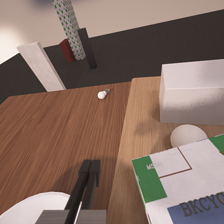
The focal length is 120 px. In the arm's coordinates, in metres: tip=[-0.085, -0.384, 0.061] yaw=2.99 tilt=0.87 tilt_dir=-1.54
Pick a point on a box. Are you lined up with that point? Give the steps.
Box: at (192, 92)
Spot straight below the gripper: (106, 183)
Error right in the picture: about 0.142 m
Error up in the picture: about 0.091 m
Picture right, in the arm's axes = (cos(yaw), sin(yaw)) = (cos(2.99), sin(2.99)) = (-0.989, 0.151)
Picture up, in the arm's axes = (-sin(yaw), cos(yaw)) = (-0.151, -0.989)
Move = error right * picture right + error up * picture up = 0.142 * (-0.989, 0.151) + 0.091 * (-0.151, -0.989) = (-0.154, -0.069) m
Goal = tip + move = (-0.085, -0.384) + (-0.154, -0.069) = (-0.239, -0.453) m
Length of the move = sqrt((-0.154)^2 + (-0.069)^2) = 0.169 m
Lined up (within 0.02 m)? 0.169 >= 0.02, so no
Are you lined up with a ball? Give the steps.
Ball: at (186, 135)
Spot straight below the gripper: (106, 183)
Error right in the picture: about 0.118 m
Error up in the picture: about 0.040 m
Picture right, in the arm's axes = (cos(yaw), sin(yaw)) = (cos(2.99), sin(2.99)) = (-0.989, 0.151)
Picture up, in the arm's axes = (-sin(yaw), cos(yaw)) = (-0.151, -0.989)
Move = error right * picture right + error up * picture up = 0.118 * (-0.989, 0.151) + 0.040 * (-0.151, -0.989) = (-0.123, -0.022) m
Goal = tip + move = (-0.085, -0.384) + (-0.123, -0.022) = (-0.208, -0.406) m
Length of the move = sqrt((-0.123)^2 + (-0.022)^2) = 0.125 m
Lined up (within 0.02 m)? 0.125 >= 0.02, so no
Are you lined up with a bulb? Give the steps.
Bulb: at (103, 94)
Spot straight below the gripper: (106, 183)
Error right in the picture: about -0.012 m
Error up in the picture: about 0.204 m
Picture right, in the arm's axes = (cos(yaw), sin(yaw)) = (cos(2.99), sin(2.99)) = (-0.989, 0.151)
Picture up, in the arm's axes = (-sin(yaw), cos(yaw)) = (-0.151, -0.989)
Move = error right * picture right + error up * picture up = -0.012 * (-0.989, 0.151) + 0.204 * (-0.151, -0.989) = (-0.019, -0.204) m
Goal = tip + move = (-0.085, -0.384) + (-0.019, -0.204) = (-0.104, -0.588) m
Length of the move = sqrt((-0.019)^2 + (-0.204)^2) = 0.205 m
Lined up (within 0.02 m)? 0.205 >= 0.02, so no
